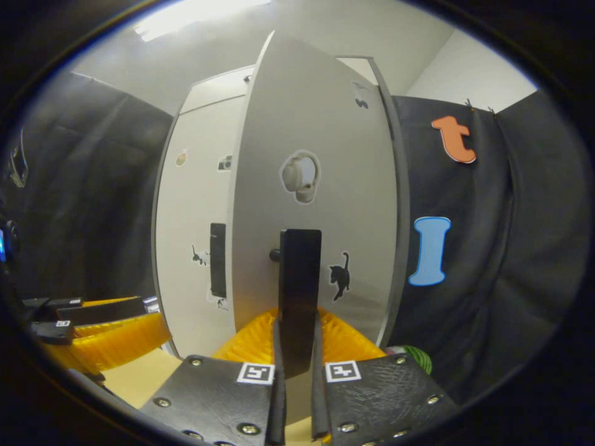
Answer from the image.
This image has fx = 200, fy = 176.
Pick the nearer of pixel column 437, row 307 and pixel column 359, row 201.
pixel column 359, row 201
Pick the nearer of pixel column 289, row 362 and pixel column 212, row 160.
pixel column 289, row 362
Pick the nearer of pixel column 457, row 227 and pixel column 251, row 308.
pixel column 251, row 308
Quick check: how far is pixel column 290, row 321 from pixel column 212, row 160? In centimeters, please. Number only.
36.6
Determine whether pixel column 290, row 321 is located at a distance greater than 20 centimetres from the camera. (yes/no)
no
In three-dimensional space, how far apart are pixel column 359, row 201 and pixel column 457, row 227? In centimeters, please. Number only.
68.3
